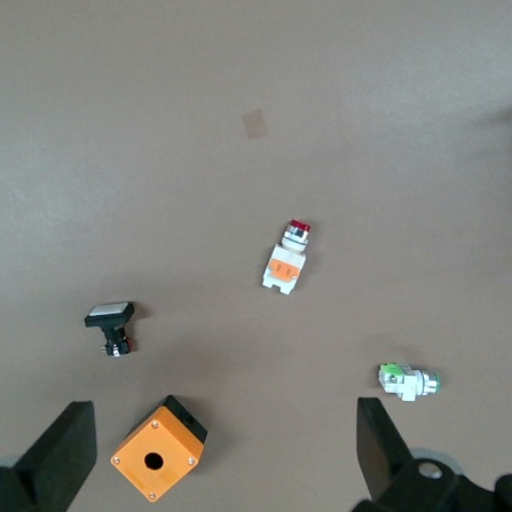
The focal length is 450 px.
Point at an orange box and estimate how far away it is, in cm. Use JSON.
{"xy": [163, 448], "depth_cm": 49.1}
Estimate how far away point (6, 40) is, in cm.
51.3
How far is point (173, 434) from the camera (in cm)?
49.2
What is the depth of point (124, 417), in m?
0.561
